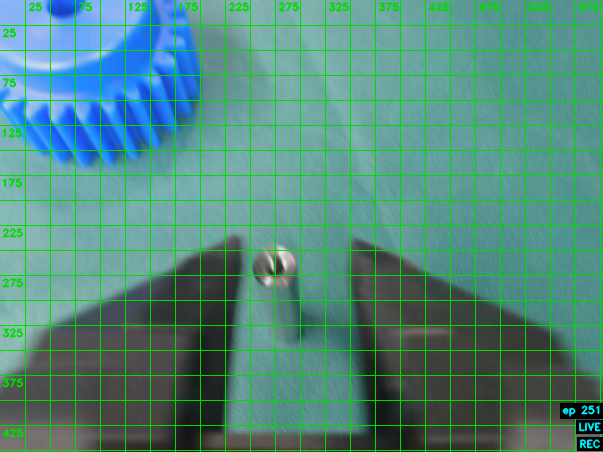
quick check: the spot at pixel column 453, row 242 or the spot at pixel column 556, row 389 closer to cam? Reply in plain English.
I'd say the spot at pixel column 556, row 389.

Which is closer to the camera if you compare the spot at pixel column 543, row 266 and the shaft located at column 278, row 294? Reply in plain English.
It's the shaft located at column 278, row 294.

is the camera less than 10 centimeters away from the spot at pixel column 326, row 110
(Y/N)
N

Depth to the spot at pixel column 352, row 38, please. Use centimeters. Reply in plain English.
Its depth is about 26.0 centimeters.

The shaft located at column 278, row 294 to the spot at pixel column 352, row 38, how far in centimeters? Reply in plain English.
14.3 centimeters or so.

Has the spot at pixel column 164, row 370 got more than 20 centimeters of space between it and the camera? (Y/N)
N

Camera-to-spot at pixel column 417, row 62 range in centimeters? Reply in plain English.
25.2 centimeters from the camera.

